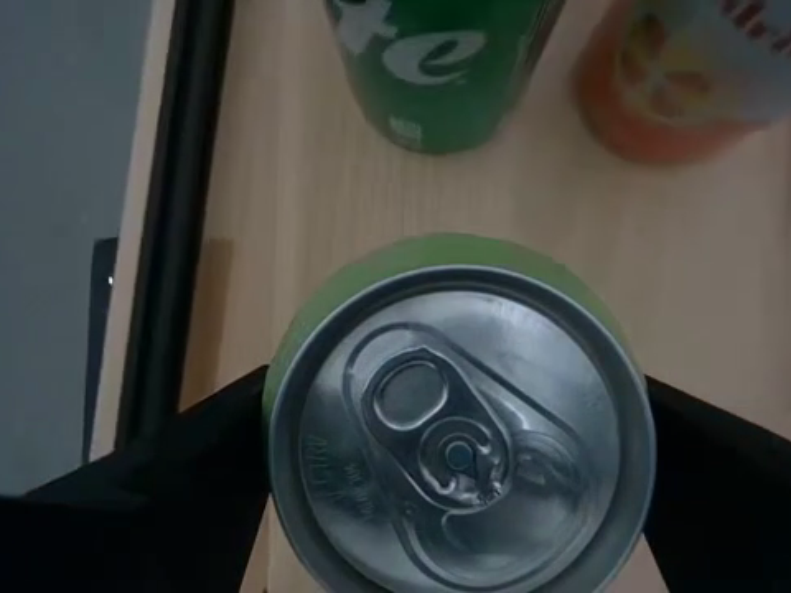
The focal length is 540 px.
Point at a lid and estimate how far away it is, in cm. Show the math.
Location: (457, 447)
Edges: (297, 438), (618, 438)
Span in the image = 618 - 297 = 321 px
Physical span ~ 4.9 cm
Depth = focal length * physical span / span in the image = 540 * 4.9 / 321 = 8.2 cm
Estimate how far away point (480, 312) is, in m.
0.08
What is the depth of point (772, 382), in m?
0.24
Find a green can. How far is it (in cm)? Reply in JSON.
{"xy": [439, 56], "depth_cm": 12.0}
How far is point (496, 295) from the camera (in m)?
0.08
